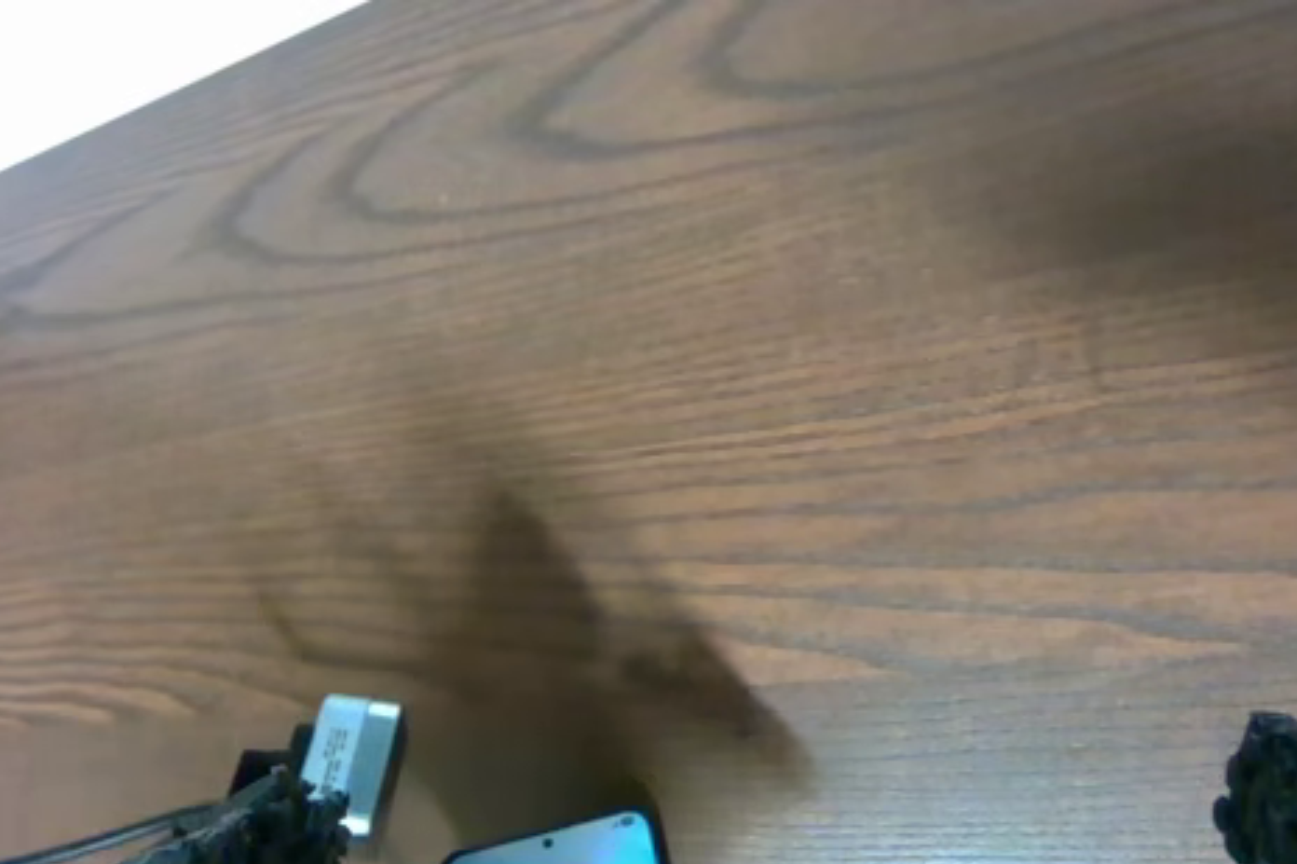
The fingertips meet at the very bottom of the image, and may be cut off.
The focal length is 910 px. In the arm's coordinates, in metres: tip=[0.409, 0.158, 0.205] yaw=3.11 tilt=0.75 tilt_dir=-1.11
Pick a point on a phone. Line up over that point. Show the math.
Phone: at (602, 851)
Spot straight below the gripper: (1011, 745)
Offset right in the picture ≈ -0.138 m
Offset up in the picture ≈ -0.039 m
Picture right, in the arm's axes = (cos(yaw), sin(yaw)) = (cos(3.11), sin(3.11)) = (-1.000, 0.032)
Picture up, in the arm's axes = (-sin(yaw), cos(yaw)) = (-0.032, -1.000)
Move = offset right · picture right + offset up · picture up = -0.138 · (-1.000, 0.032) + (-0.039) · (-0.032, -1.000) = (0.139, 0.035) m
Goal = tip + move = (0.409, 0.158) + (0.139, 0.035) = (0.548, 0.193) m
Length of the move = √(0.139² + 0.035²) = 0.143 m
Lined up already (within 0.02 m)? 0.143 ≥ 0.02, so no
